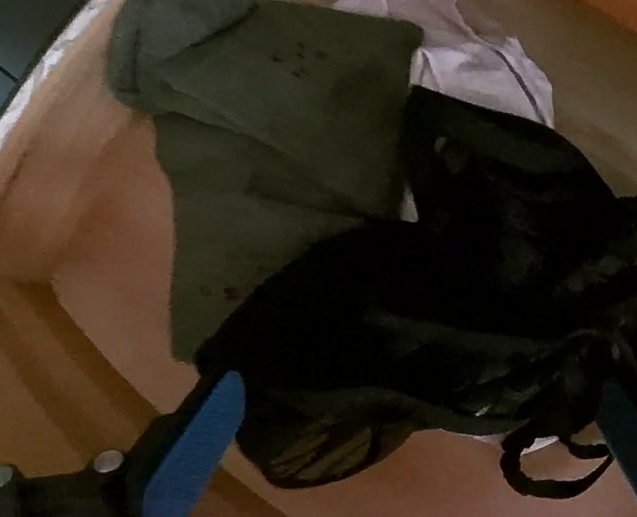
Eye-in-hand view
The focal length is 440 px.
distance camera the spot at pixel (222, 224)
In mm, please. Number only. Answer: 158
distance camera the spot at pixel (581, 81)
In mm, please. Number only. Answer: 164
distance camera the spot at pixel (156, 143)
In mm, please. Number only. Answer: 186
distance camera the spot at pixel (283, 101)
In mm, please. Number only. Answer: 167
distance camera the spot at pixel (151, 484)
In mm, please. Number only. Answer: 75
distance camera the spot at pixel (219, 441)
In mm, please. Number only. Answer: 102
